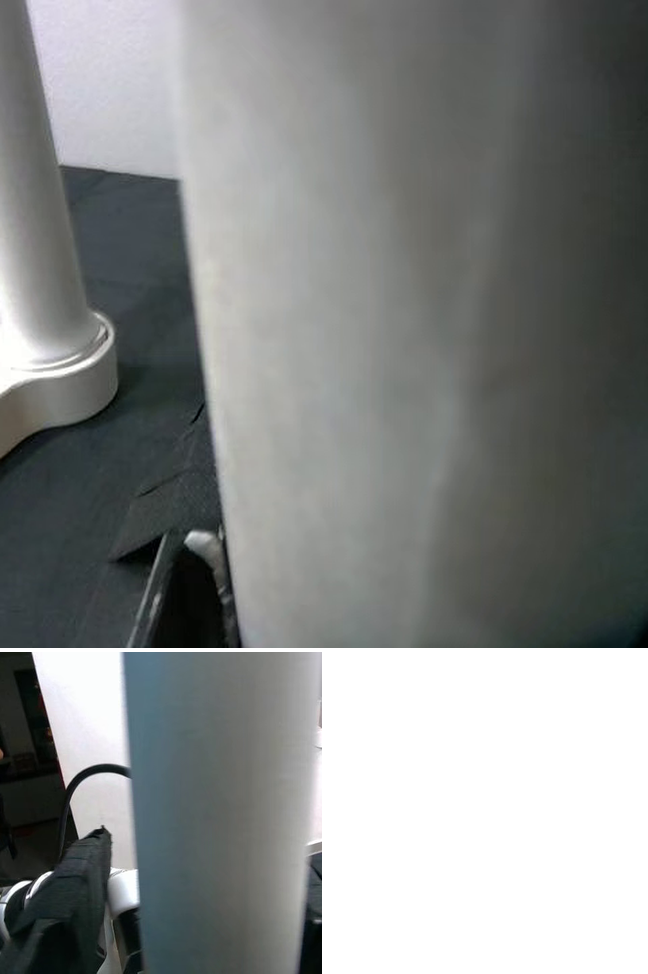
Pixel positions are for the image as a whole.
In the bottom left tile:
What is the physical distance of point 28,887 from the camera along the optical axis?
24.9 centimetres

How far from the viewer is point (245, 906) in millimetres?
55

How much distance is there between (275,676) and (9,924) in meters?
0.28

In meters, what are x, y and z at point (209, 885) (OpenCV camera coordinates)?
(0.010, 0.014, 0.055)

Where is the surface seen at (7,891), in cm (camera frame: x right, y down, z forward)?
(-15.4, 7.8, 26.6)

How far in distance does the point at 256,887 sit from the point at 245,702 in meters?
0.04

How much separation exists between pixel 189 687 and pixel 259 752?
0.02m

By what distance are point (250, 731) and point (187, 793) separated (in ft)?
0.06

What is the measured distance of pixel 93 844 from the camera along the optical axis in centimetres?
8.6

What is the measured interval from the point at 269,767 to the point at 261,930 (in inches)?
1.32

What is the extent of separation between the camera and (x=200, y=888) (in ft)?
0.18

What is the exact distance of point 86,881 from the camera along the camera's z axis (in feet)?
0.23

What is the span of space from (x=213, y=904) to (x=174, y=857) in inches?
0.49

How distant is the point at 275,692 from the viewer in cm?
5.3

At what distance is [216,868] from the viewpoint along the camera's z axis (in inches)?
2.11

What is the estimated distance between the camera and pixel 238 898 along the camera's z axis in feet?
0.18

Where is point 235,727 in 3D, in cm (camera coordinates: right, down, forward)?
(1.4, -1.7, 5.3)

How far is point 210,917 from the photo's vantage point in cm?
5.6
